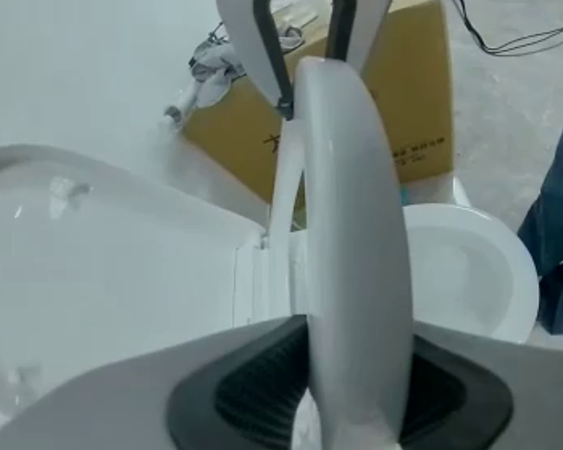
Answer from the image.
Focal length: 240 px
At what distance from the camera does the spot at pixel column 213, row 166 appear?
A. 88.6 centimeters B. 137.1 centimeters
A
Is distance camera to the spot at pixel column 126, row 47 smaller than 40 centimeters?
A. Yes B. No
B
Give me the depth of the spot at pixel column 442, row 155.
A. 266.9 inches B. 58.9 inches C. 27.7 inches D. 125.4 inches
C
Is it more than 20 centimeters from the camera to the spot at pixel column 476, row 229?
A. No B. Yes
B
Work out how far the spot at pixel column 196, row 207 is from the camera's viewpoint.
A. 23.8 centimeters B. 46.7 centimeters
B
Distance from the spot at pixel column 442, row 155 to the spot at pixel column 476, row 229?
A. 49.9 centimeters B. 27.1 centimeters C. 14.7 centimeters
A
